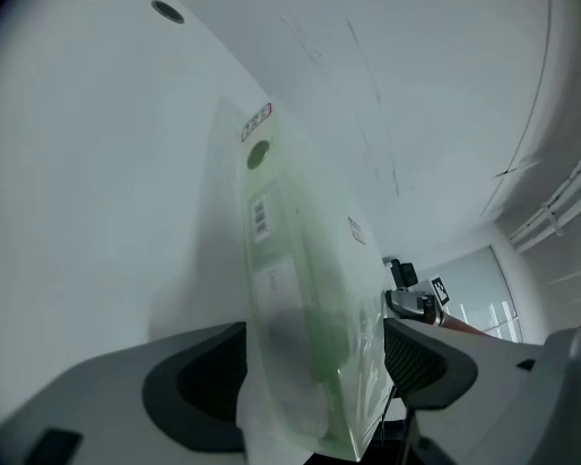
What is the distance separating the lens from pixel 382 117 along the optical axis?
54.0cm

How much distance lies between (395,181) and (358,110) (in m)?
0.493

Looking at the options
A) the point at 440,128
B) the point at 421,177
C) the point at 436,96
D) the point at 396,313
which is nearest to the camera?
the point at 396,313

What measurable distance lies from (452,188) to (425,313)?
4.006ft

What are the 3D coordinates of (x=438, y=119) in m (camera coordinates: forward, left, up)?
(0.502, -0.625, 0.514)

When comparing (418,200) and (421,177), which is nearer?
(421,177)

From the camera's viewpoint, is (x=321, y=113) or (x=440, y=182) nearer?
(x=321, y=113)

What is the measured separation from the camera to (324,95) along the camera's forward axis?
0.489 meters

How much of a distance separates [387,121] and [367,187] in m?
0.384

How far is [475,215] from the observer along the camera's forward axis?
45.68 inches

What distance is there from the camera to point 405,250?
5.626 ft

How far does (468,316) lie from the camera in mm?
1234

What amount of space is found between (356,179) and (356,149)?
0.601ft

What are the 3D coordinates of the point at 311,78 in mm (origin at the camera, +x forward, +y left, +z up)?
(442, -49, 497)

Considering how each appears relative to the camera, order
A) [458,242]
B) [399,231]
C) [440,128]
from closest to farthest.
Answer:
[440,128] < [399,231] < [458,242]

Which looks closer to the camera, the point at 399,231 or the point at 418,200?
the point at 418,200

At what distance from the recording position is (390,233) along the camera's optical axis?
134.4 centimetres

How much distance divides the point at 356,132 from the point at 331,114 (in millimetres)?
136

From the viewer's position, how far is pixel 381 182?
0.846 meters

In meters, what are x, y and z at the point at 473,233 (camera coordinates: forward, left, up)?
(1.467, -2.335, 0.004)

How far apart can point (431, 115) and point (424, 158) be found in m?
0.252

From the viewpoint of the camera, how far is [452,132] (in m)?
0.538

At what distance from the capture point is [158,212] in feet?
0.338
